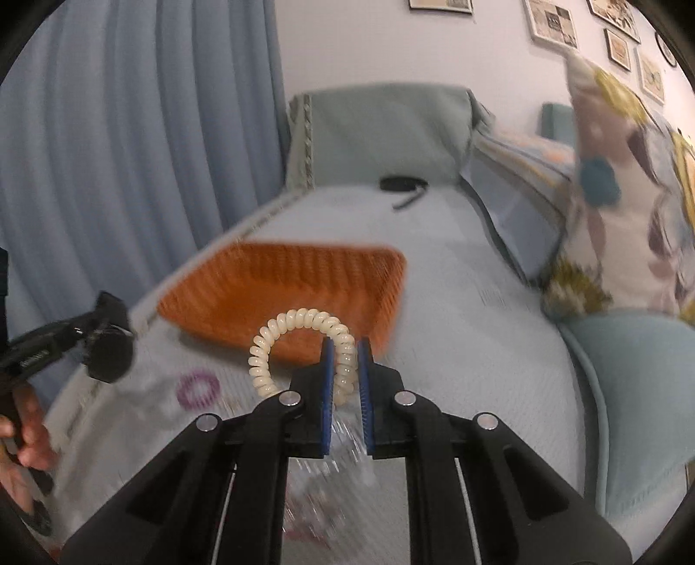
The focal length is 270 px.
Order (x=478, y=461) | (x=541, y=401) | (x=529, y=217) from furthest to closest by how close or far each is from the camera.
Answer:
1. (x=529, y=217)
2. (x=541, y=401)
3. (x=478, y=461)

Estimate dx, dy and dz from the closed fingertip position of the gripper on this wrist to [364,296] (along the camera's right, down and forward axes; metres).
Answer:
(0.022, -0.018, 0.224)

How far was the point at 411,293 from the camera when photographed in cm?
36.8

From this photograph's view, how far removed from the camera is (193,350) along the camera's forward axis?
30.4cm

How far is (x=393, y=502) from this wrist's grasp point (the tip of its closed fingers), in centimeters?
13.6

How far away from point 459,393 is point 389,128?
101.7cm

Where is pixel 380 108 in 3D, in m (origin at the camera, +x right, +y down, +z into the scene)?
(0.135, -0.708, 0.917)

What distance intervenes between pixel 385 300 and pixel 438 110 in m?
0.987

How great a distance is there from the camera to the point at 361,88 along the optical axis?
0.905m

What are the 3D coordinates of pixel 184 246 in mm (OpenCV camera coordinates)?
(-461, -101, 657)

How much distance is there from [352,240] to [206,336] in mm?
363

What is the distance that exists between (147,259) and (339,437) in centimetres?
63.9

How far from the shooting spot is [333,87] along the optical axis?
101.2cm

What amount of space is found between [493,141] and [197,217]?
0.977 metres

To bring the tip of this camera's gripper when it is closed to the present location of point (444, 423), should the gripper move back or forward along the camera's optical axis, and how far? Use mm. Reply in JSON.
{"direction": "back", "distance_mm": 67}

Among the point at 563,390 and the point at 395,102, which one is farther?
the point at 395,102

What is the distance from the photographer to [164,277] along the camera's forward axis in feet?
2.063

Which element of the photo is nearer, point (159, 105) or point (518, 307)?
point (518, 307)

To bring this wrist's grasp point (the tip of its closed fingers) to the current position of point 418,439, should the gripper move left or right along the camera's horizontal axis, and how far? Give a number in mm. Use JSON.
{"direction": "right", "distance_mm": 17}

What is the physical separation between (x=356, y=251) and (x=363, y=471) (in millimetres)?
261

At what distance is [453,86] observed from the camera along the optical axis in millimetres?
828

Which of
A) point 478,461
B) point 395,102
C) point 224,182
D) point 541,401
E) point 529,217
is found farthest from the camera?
point 395,102

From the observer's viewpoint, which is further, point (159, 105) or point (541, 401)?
point (159, 105)

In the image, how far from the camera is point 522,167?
0.456m

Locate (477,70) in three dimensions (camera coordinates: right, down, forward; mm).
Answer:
(592, -960, 817)

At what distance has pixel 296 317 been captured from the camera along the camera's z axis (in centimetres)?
13.6

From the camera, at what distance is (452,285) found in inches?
15.00
